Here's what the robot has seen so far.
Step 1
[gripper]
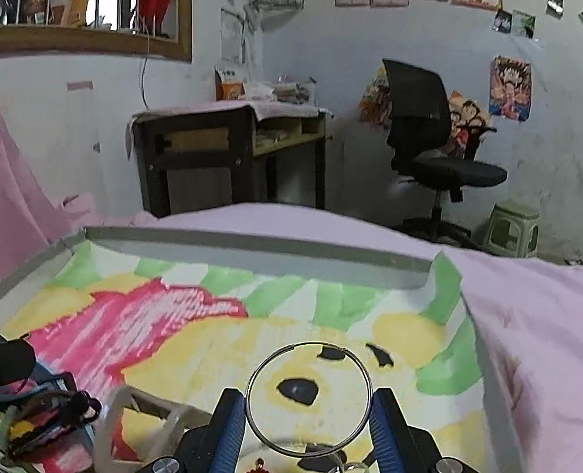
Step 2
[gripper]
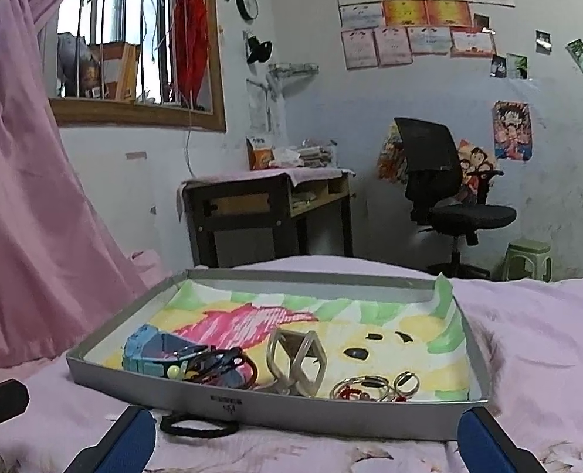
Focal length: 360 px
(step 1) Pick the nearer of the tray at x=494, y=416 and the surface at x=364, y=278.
Going with the tray at x=494, y=416.
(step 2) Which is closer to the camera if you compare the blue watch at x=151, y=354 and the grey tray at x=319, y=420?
Pretty sure it's the grey tray.
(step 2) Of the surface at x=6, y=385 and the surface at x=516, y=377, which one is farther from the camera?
That would be the surface at x=516, y=377.
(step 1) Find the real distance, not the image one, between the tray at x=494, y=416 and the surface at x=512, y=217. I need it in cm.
Looks like 183.4 cm.
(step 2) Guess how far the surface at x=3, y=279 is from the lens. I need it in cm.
Roughly 49.2 cm from the viewpoint.
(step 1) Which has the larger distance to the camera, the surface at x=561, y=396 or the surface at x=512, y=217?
The surface at x=512, y=217 is further away.
